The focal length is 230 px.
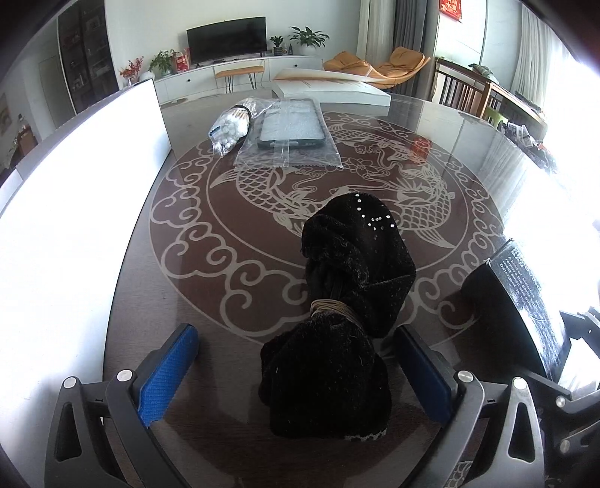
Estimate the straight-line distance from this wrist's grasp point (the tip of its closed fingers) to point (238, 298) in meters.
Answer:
0.035

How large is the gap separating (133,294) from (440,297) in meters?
0.206

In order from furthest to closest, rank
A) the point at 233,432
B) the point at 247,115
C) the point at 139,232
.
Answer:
1. the point at 247,115
2. the point at 139,232
3. the point at 233,432

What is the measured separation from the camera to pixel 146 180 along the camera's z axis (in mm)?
189

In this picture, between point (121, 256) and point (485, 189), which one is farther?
point (485, 189)

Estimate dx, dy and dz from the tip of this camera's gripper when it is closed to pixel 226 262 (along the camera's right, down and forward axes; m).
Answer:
(-0.044, -0.032, 0.015)

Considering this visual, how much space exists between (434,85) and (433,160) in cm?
247.6

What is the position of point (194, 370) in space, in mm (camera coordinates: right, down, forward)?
(-54, 61, 106)

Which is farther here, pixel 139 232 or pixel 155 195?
pixel 155 195

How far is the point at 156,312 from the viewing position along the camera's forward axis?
0.408ft

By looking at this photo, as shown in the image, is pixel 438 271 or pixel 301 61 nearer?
pixel 438 271

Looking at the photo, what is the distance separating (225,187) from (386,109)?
0.340m

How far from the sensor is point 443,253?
14.6 centimetres

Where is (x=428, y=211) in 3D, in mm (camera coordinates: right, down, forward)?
(115, -40, 170)

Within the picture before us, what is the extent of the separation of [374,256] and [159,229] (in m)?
0.162

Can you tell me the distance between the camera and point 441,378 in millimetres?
63

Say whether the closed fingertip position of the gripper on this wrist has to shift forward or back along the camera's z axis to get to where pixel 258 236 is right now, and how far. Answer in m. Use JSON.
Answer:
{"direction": "forward", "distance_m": 0.026}

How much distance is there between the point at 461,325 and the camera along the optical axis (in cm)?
11.4

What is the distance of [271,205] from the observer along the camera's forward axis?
173mm

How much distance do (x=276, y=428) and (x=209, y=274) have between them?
0.331 feet

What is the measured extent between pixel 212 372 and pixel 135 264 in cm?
10.3

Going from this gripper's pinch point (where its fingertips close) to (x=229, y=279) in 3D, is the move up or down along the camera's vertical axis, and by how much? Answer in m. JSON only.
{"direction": "up", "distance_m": 0.022}

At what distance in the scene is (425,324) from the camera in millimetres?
116

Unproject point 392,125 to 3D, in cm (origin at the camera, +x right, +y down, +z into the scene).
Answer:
(14.5, -19.7, 27.9)

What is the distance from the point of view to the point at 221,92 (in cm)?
204.5

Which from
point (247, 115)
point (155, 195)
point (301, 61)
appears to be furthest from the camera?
point (301, 61)

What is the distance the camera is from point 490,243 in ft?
0.499
